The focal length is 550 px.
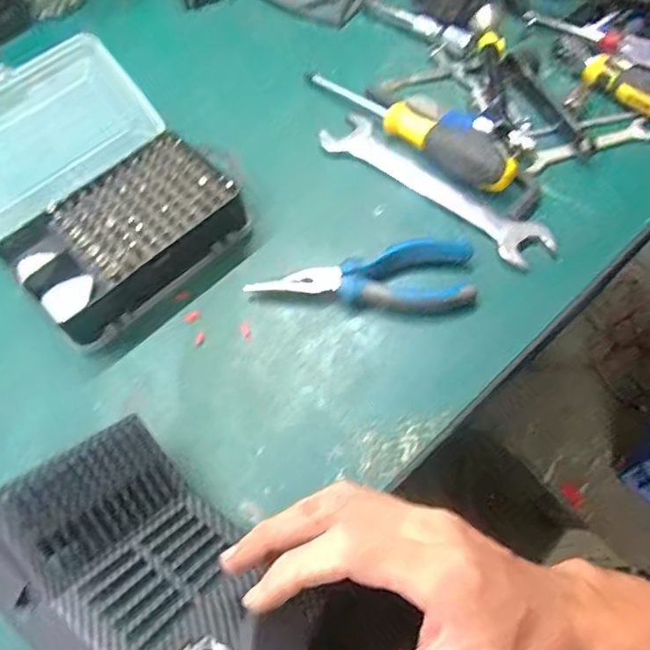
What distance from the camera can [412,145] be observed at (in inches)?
17.76

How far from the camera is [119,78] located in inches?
17.12

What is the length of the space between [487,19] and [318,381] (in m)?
0.369

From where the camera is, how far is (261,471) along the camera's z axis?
33.9 cm

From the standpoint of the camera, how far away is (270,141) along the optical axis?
47.3cm

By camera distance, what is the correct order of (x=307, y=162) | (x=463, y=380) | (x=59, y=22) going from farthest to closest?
(x=59, y=22)
(x=307, y=162)
(x=463, y=380)

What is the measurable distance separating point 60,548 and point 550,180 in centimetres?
40.9

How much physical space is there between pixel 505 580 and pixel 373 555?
0.205ft

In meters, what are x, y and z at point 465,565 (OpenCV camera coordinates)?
(0.058, 0.100, 0.221)

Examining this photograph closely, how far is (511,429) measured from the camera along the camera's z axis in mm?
1185

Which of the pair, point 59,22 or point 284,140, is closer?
point 284,140

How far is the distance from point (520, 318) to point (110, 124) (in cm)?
34.0

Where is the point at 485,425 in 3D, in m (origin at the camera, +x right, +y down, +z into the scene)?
(0.350, 0.222, 1.191)

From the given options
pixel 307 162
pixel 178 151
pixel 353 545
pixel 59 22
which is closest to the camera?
pixel 353 545

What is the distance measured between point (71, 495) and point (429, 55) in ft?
1.506

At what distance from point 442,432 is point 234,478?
0.133 meters

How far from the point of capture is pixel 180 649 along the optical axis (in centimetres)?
24.0

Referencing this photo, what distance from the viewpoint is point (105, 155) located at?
433 mm

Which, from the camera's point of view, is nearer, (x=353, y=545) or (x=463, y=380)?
(x=353, y=545)

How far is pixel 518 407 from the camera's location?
1.188 m

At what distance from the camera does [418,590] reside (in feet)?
0.710

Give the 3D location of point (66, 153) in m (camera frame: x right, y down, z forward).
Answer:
(-0.195, -0.128, 0.428)

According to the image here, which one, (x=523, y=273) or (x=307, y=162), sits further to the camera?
(x=307, y=162)
